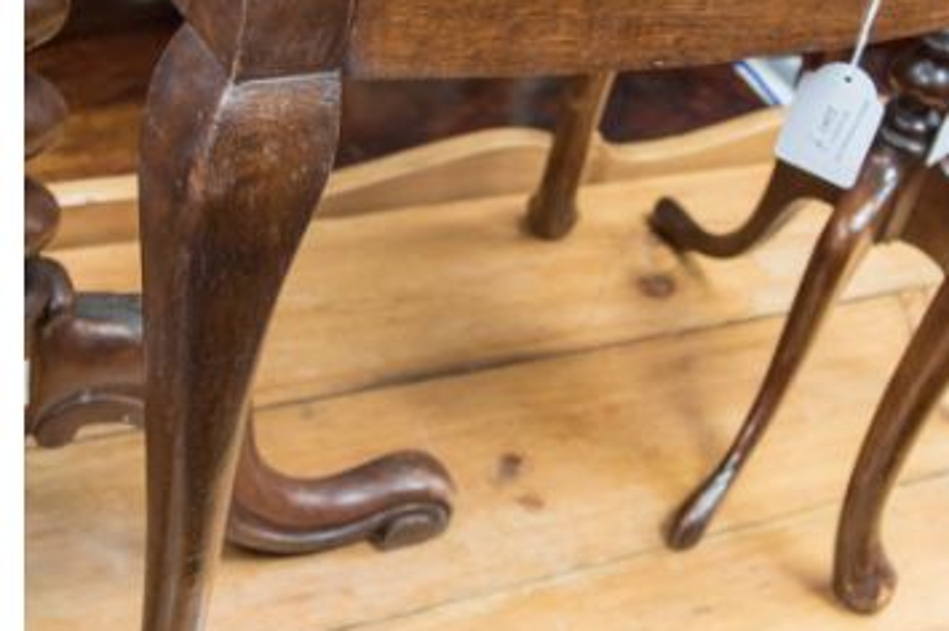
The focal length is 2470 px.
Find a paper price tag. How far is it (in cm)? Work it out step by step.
Location: (832, 124)
Opposite edges: (814, 175), (851, 65)
Size in pixels = √((851 - 814)² + (175 - 65)²) = 116 px
True size ≈ 5.3 cm
Depth = focal length × true size / size in pixels = 2470 × 5.3 / 116 = 112.9 cm
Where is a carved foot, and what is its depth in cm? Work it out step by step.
Location: (263, 495)
Opposite edges: (33, 335), (429, 538)
Size in pixels = √((429 - 33)² + (538 - 335)²) = 445 px
True size ≈ 22.3 cm
Depth = focal length × true size / size in pixels = 2470 × 22.3 / 445 = 123.8 cm
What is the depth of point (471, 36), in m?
0.953
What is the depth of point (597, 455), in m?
1.407
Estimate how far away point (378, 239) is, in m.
1.524
